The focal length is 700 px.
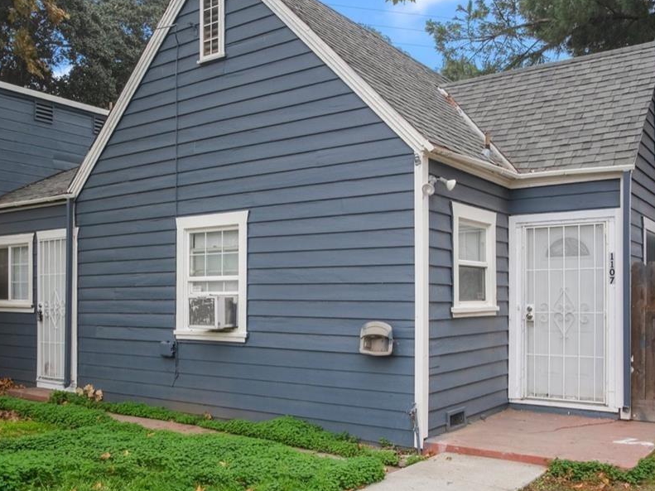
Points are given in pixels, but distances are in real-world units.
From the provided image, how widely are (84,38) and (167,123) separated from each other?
16960 millimetres

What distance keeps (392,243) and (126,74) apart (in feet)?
71.5

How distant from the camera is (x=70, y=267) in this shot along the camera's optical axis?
10.8m

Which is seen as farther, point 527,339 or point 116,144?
point 116,144

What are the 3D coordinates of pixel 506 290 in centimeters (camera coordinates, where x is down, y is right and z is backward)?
(57, 225, -875)

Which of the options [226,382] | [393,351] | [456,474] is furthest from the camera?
[226,382]

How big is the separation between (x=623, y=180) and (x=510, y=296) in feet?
6.15

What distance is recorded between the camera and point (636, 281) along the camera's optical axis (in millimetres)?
7999

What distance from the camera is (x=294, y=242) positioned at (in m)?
7.96

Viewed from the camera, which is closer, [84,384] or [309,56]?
[309,56]

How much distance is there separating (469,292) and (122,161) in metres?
5.41

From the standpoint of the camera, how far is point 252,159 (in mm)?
8554

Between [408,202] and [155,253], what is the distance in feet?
13.3

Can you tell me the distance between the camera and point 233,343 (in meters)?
8.45

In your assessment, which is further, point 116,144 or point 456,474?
point 116,144

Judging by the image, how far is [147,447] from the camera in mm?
6491

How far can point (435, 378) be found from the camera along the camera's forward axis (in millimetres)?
7077

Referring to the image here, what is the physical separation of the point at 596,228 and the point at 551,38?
405 inches

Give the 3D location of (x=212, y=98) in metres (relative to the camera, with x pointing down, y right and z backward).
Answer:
(-1.86, -1.48, -9.12)

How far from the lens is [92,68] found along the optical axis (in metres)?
24.8

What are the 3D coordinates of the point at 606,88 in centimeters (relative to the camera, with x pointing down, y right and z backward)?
(-210, 375, -962)

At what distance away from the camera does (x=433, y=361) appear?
7.03 metres

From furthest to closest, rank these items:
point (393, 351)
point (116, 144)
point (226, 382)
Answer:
point (116, 144) > point (226, 382) > point (393, 351)
